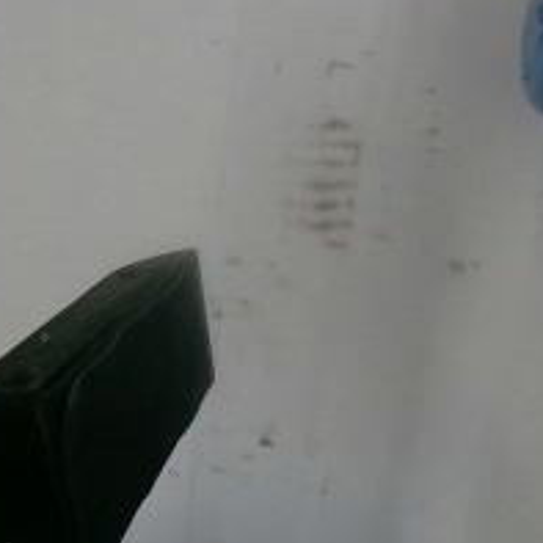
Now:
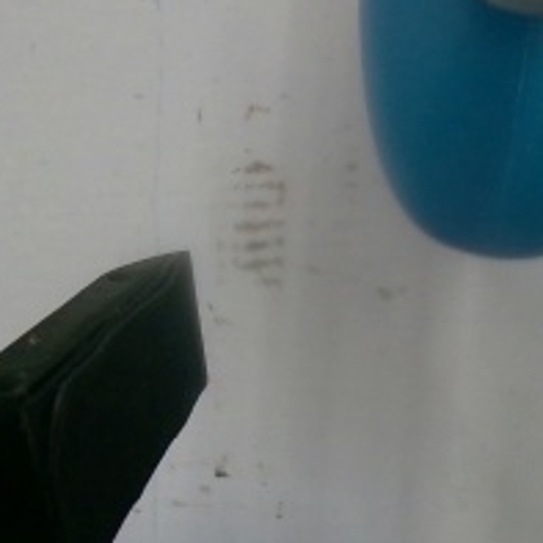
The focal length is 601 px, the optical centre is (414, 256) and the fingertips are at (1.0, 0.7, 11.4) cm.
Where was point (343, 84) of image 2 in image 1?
[432, 45]
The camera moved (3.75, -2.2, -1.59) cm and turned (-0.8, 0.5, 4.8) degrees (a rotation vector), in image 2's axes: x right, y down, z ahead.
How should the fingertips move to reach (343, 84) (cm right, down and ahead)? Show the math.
Match in image 1: (432, 45)
Lens distortion: small
Corrected for the turn = (432, 45) rotated by (0.8, -0.5, -4.8) degrees = (409, 35)
Shift in x = 409 − 343 = 66 px
Pixels from centre = 409 − 414 = -5 px
Depth = (focal length × move right − pixels from centre × move ahead) ÷ shift = (601 × 3.75 − (-5) × (-1.59)) ÷ 66 = (2253.75 − 7.95) ÷ 66 = 2245.8 ÷ 66 = 34.0 cm
Right of the camera = (x − centre x) × depth ÷ focal length = (343 − 414) × 34.0 ÷ 601 = -4.0 cm
Down from the camera = (y − centre y) × depth ÷ focal length = (84 − 256) × 34.0 ÷ 601 = -9.7 cm
From the fingertips = (right, down, depth) − fingertips = (-4.0, -9.7, 34.0) − (1.0, 0.7, 11.4) = (-5.0, -10.4, 22.6) cm
Between the fingers? no
